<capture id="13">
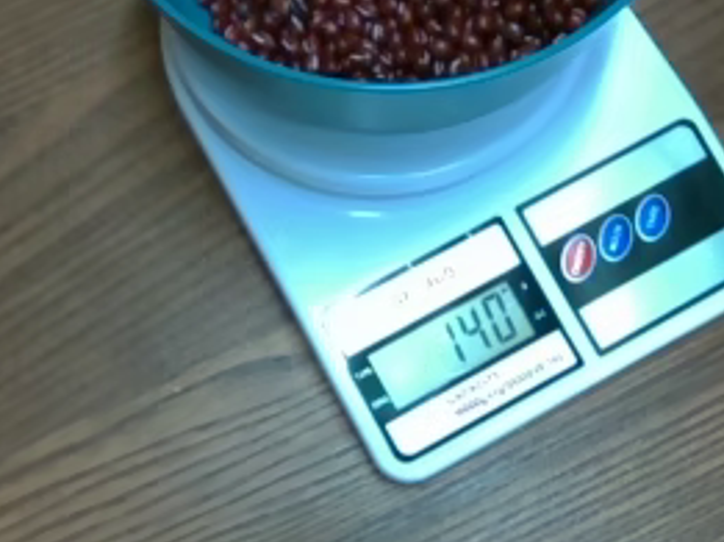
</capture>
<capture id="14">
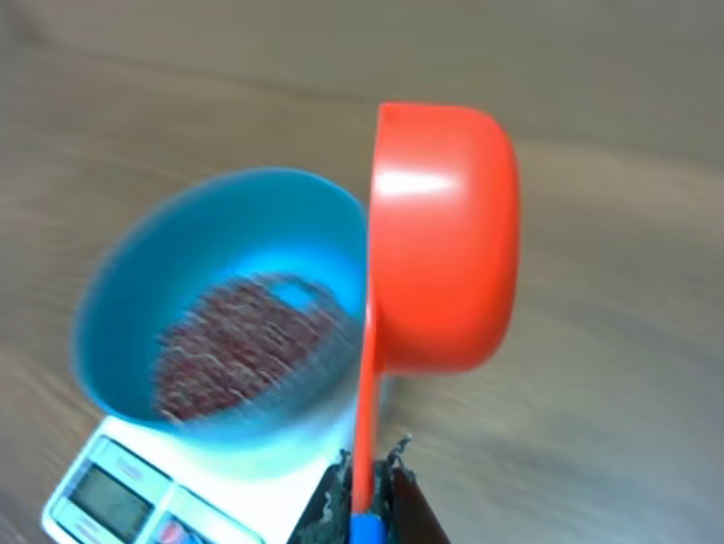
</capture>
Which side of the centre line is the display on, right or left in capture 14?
left

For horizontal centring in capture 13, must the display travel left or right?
left

